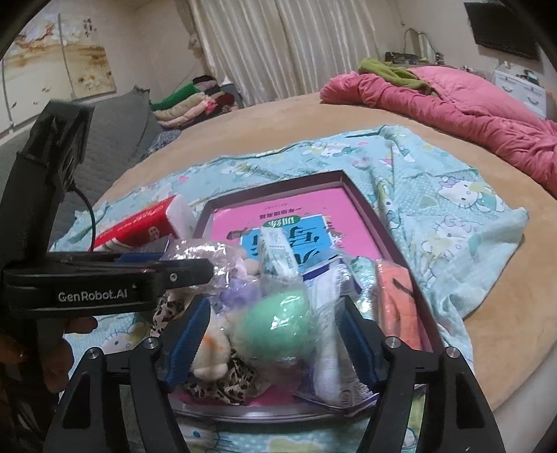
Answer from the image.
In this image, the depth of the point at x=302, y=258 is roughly 24.3cm.
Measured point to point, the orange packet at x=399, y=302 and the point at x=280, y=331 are 8.7cm apart.
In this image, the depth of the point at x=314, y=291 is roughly 14.0cm.
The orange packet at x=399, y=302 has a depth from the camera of 13.1cm.
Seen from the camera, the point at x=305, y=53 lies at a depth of 211.7cm.
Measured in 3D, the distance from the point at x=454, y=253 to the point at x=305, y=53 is 294.0cm.
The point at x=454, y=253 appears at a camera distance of 18.3cm.
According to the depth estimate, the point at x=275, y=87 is 237.0cm from the camera.
